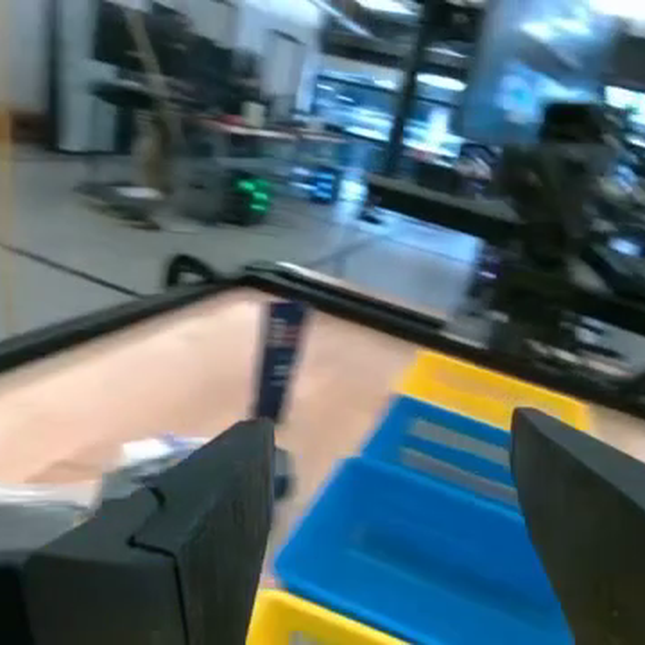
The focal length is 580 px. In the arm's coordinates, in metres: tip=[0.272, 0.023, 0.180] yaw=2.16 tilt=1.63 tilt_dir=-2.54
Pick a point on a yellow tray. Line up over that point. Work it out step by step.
Yellow tray: at (278, 619)
Where the gripper would land: below the picture
Error right in the picture ≈ -0.002 m
Error up in the picture ≈ 0.083 m
Picture right, in the arm's axes = (cos(yaw), sin(yaw)) = (cos(2.16), sin(2.16)) = (-0.556, 0.831)
Picture up, in the arm's axes = (-sin(yaw), cos(yaw)) = (-0.831, -0.556)
Move = error right × picture right + error up × picture up = -0.002 × (-0.556, 0.831) + 0.083 × (-0.831, -0.556) = (-0.068, -0.048) m
New position = tip + move = (0.272, 0.023) + (-0.068, -0.048) = (0.204, -0.025) m
Length of the move = √((-0.068)² + (-0.048)²) = 0.083 m
Lined up before moving (within 0.02 m)? 0.083 ≥ 0.02, so no
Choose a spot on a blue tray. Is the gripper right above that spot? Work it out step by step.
Blue tray: at (409, 554)
Where the gripper would land: below the picture
Error right in the picture ≈ 0.073 m
Error up in the picture ≈ 0.186 m
Picture right, in the arm's axes = (cos(yaw), sin(yaw)) = (cos(2.16), sin(2.16)) = (-0.556, 0.831)
Picture up, in the arm's axes = (-sin(yaw), cos(yaw)) = (-0.831, -0.556)
Move = error right × picture right + error up × picture up = 0.073 × (-0.556, 0.831) + 0.186 × (-0.831, -0.556) = (-0.195, -0.043) m
New position = tip + move = (0.272, 0.023) + (-0.195, -0.043) = (0.077, -0.020) m
Length of the move = √((-0.195)² + (-0.043)²) = 0.200 m
Lined up (within 0.02 m)? 0.200 ≥ 0.02, so no
